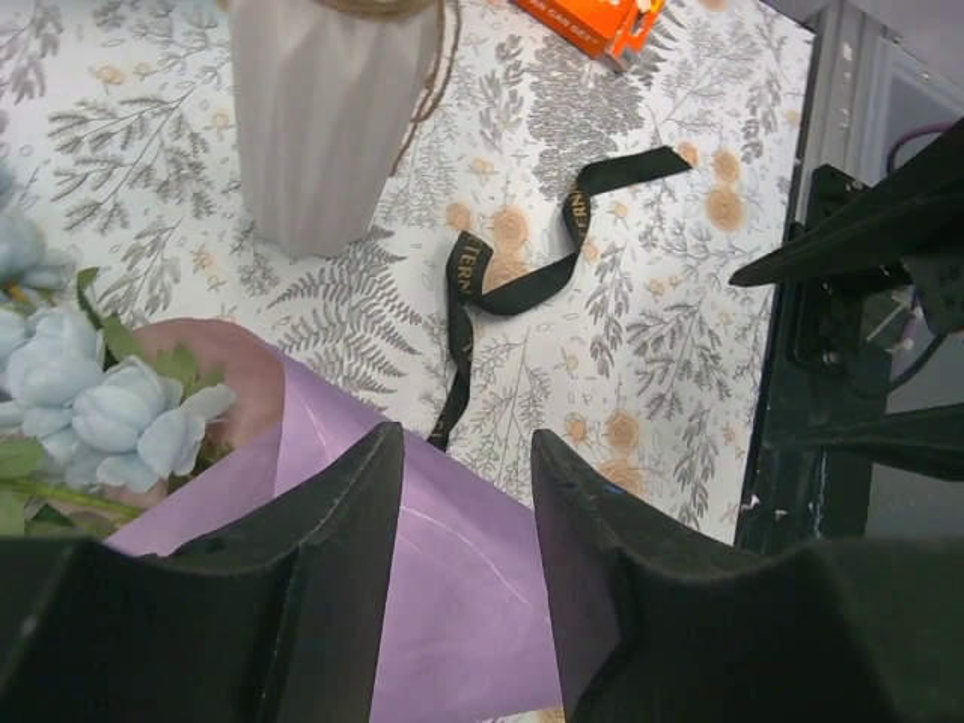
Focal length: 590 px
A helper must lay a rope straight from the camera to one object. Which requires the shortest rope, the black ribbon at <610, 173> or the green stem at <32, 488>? the green stem
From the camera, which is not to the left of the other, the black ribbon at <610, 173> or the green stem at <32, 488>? the black ribbon
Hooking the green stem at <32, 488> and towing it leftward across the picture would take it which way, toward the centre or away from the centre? away from the centre
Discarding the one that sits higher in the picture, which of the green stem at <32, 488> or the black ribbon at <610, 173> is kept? the green stem
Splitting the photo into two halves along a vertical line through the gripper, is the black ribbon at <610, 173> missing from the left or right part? left
